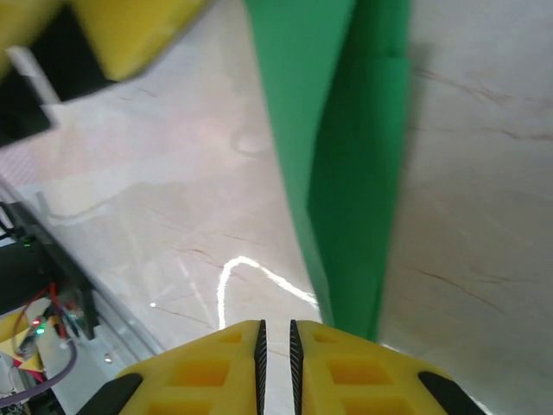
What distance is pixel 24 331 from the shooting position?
1.165ft

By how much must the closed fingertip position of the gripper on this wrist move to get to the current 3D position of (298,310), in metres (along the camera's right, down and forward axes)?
(0.007, -0.001, 0.022)

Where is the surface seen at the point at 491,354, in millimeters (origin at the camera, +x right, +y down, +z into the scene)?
(49, 33, 75)

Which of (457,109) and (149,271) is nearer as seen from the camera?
(457,109)

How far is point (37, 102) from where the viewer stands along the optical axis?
88 millimetres

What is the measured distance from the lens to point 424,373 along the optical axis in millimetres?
62

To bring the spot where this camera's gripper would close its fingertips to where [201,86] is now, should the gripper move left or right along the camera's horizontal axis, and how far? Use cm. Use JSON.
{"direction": "left", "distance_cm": 2.5}

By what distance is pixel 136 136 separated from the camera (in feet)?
0.505

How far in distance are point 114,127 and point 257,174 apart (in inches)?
3.90

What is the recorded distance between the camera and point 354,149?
0.082 meters

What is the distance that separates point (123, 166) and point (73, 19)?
4.11 inches

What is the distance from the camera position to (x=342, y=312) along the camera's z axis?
3.95 inches

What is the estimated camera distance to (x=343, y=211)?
0.294 feet

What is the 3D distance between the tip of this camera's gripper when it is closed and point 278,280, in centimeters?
2.6

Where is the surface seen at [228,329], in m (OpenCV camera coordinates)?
(-0.011, 0.029, 0.082)

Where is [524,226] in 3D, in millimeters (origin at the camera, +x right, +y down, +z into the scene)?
(48, 3, 64)

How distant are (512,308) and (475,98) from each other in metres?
0.043

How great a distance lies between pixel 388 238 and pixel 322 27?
0.052 meters

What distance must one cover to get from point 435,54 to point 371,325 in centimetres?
6.9

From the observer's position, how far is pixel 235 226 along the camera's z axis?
0.408 feet

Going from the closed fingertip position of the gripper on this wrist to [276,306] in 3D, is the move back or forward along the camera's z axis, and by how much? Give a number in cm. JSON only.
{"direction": "forward", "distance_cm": 3.0}

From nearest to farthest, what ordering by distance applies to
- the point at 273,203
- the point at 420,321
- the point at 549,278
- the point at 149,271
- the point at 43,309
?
the point at 549,278
the point at 420,321
the point at 273,203
the point at 149,271
the point at 43,309

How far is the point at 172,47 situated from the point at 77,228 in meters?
0.200

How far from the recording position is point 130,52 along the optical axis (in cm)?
7.9

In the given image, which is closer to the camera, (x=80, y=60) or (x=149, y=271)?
(x=80, y=60)

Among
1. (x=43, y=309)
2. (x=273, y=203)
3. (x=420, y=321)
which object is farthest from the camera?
(x=43, y=309)
